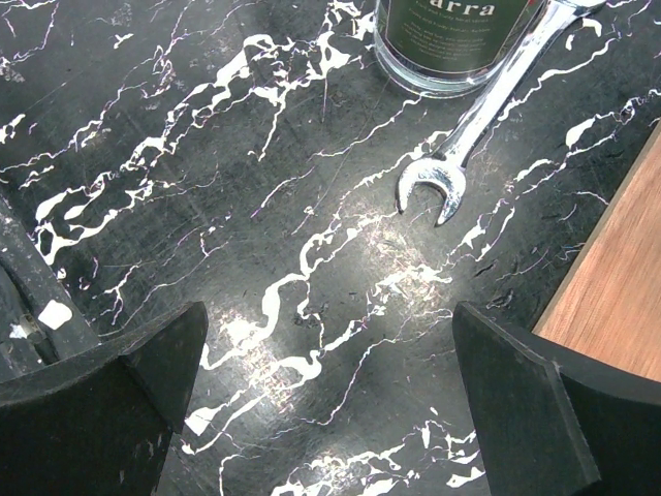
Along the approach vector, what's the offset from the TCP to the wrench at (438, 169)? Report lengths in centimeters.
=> Estimated 15.1 cm.
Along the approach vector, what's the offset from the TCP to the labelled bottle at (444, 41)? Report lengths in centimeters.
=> Estimated 15.4 cm.
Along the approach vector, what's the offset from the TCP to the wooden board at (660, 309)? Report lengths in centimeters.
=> Estimated 6.5 cm.
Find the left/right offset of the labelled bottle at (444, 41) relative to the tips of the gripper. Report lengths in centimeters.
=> For the labelled bottle at (444, 41): 6.2 cm right.
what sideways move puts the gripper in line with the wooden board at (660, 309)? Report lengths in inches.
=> Approximately 8.0 in right.
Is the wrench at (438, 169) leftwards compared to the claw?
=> No
